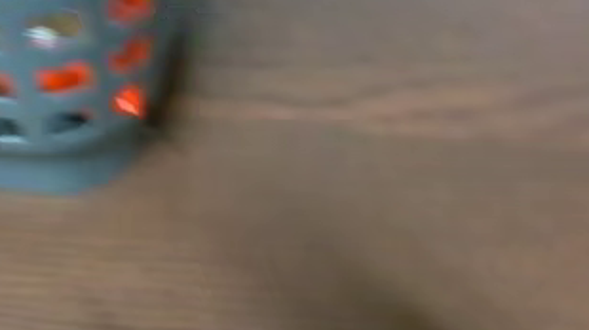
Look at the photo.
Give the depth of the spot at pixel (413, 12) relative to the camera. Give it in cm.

approximately 40.2 centimetres

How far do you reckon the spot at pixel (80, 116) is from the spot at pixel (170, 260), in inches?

approximately 2.7 inches

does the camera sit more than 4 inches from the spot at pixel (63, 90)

yes

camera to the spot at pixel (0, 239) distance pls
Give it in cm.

approximately 24.4 centimetres

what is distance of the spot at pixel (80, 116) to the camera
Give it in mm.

approximately 233 millimetres

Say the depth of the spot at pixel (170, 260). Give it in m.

approximately 0.251 metres

